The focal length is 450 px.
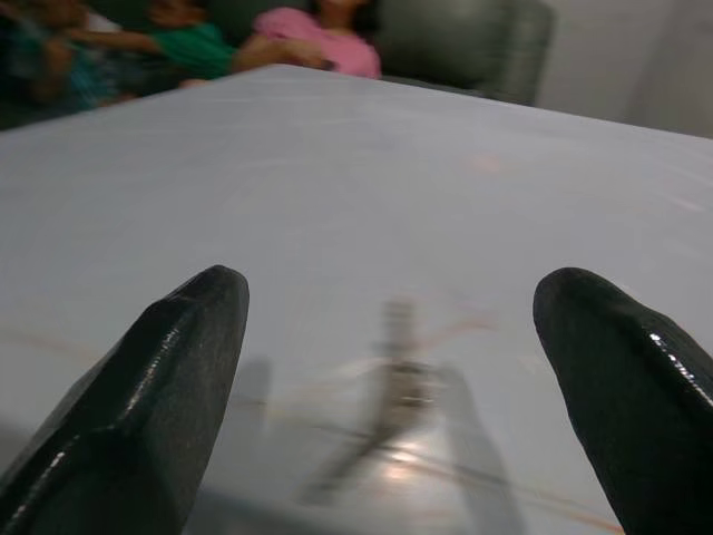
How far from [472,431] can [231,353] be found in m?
0.106

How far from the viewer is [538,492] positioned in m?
0.144

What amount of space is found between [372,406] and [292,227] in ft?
0.455

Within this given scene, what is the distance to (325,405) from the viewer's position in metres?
0.164

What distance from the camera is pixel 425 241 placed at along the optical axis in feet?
0.924

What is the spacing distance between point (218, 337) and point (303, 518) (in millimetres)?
77

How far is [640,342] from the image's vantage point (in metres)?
0.069

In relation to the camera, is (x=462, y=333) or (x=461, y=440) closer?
(x=461, y=440)

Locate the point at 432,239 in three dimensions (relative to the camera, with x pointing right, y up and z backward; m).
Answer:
(0.049, 0.015, -0.286)

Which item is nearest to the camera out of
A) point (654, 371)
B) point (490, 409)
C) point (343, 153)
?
point (654, 371)

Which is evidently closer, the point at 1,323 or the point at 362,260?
the point at 1,323

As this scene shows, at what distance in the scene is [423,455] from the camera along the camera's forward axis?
0.151 meters

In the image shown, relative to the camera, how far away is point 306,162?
1.220 feet

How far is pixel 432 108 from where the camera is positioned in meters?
0.630

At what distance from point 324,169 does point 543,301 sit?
0.282m

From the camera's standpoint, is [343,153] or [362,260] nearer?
[362,260]

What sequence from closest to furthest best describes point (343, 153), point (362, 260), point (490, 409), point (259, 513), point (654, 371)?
point (654, 371)
point (259, 513)
point (490, 409)
point (362, 260)
point (343, 153)

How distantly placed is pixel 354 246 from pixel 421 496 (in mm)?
151

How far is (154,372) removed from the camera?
6.1 centimetres

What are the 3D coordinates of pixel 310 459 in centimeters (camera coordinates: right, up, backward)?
(-1.5, -6.4, -14.5)

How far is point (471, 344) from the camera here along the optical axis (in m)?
0.202

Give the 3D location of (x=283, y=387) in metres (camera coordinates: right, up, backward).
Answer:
(-0.027, -0.047, -0.168)
